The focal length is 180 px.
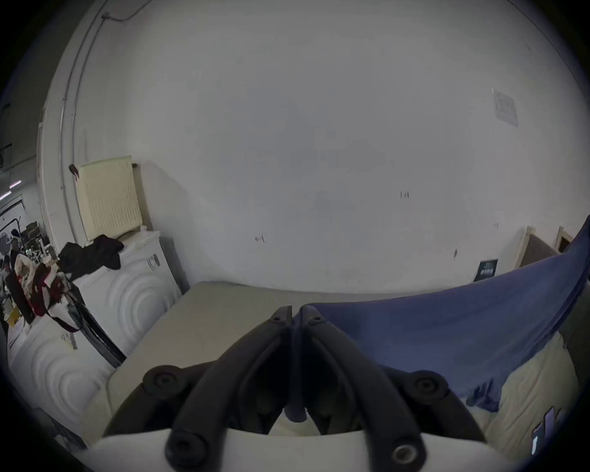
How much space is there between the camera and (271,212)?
798 mm

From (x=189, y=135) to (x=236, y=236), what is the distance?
22.70 inches

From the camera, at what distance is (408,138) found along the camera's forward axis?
0.556 m

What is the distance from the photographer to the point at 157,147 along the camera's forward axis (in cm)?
78.1

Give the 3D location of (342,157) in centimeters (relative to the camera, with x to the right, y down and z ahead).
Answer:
(18.3, -30.0, 64.7)

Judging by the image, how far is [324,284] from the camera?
2.896 feet

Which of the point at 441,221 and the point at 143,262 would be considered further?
the point at 143,262

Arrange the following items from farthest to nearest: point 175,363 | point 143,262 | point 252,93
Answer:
point 143,262 → point 252,93 → point 175,363

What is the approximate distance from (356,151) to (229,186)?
0.570 m

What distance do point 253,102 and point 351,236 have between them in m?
0.711

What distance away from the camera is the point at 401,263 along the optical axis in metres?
0.758

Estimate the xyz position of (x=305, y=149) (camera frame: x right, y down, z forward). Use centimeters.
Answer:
(3.8, -33.8, 66.4)

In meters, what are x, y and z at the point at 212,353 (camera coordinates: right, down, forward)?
(-0.305, 0.432, 0.543)

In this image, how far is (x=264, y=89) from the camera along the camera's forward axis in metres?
0.588

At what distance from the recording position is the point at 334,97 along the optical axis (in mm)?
558

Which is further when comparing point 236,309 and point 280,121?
point 236,309

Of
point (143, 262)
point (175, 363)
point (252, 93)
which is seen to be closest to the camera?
point (175, 363)

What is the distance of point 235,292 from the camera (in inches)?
35.38

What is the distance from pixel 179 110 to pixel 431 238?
1.386 metres

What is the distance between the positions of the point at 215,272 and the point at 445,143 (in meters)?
1.340

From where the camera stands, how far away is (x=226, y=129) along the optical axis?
686 millimetres

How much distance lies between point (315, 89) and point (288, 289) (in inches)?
37.04

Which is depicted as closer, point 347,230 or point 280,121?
point 280,121
